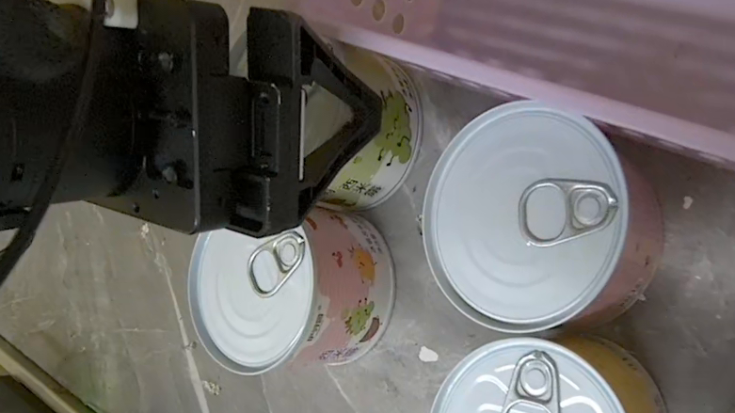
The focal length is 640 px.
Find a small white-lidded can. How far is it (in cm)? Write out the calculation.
Location: (543, 237)
Edge pixels: (453, 303), (616, 152)
Apparent span = √((616 − 453)² + (303 − 152)²) = 222 px
Actual span ≈ 7.4 cm
Distance = focal length × actual span / apparent span = 640 × 7.4 / 222 = 21.3 cm
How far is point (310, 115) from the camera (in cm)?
23.4
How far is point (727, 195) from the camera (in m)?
0.244
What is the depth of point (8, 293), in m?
0.479
